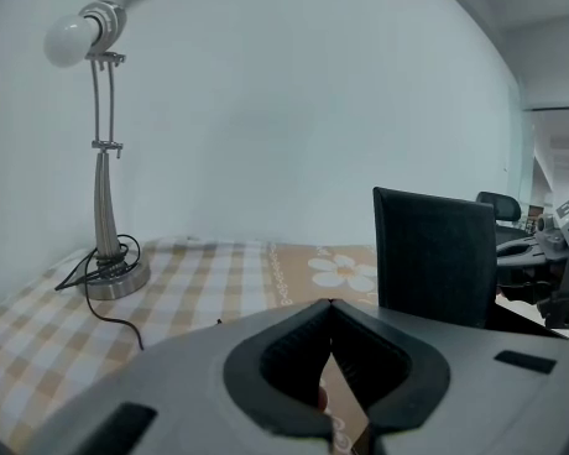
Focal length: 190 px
Depth estimate for the spot at (x=473, y=168), please. Tell me briefly. It's roughly 26.6 inches from the lens.
Depth estimate for the spot at (x=382, y=129), please. Tell me briefly. It's roughly 20.7 inches from the lens.
Depth estimate for the spot at (x=375, y=263), please. Tell me briefly. It's roughly 18.5 inches from the lens.
Depth estimate for the spot at (x=382, y=105), please. Tell me briefly. It's roughly 19.8 inches from the lens.
Depth estimate for the spot at (x=157, y=229), please. Tell me briefly. It's roughly 19.5 inches from the lens.
Depth estimate for the spot at (x=485, y=84), please. Tell me briefly. It's roughly 21.6 inches from the lens.
I want to know how far the spot at (x=348, y=266) is from the camera. Tell me briefly. 18.0 inches or so.
If you stretched a string from the spot at (x=473, y=168) straight to the spot at (x=157, y=229), how long would it be? Tell me briefly. Around 56.9 inches, point to point.
